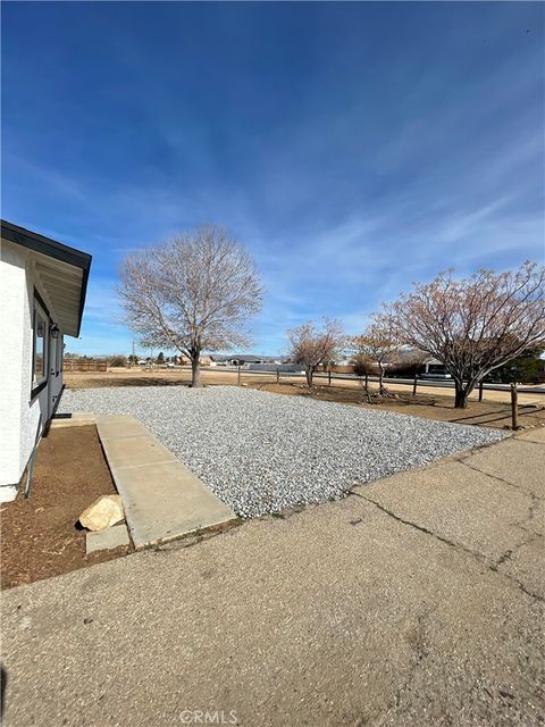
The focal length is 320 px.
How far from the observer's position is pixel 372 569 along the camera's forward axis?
2.40 m

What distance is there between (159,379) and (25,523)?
856 inches

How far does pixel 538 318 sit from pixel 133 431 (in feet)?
42.2

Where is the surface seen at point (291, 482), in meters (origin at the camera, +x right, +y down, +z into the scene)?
(0.24, 1.55, 4.11)

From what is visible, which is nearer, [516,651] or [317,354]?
[516,651]

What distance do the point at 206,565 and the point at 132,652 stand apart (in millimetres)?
777

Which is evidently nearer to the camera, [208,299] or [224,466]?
[224,466]

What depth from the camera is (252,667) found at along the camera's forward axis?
1.61 m

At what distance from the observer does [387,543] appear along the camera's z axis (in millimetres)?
2766

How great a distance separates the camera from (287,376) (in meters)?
40.6

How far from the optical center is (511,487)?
4098mm

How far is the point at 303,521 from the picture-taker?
3123 mm

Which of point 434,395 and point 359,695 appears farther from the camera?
point 434,395

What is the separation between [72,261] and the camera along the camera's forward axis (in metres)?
3.66

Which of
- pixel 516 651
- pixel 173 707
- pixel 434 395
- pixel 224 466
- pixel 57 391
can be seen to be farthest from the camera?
pixel 434 395

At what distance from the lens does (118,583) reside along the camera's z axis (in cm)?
218

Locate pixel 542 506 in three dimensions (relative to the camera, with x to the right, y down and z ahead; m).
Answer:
(3.07, 1.62, 3.59)

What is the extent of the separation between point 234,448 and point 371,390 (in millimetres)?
16018

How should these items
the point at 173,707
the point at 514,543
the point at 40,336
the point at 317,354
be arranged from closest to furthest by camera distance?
the point at 173,707 < the point at 514,543 < the point at 40,336 < the point at 317,354

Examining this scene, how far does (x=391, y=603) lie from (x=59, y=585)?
2238 mm

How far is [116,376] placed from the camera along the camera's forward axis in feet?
86.3

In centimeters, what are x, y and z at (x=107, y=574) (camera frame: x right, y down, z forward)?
(-119, 152, 228)

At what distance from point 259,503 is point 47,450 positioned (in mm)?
3970
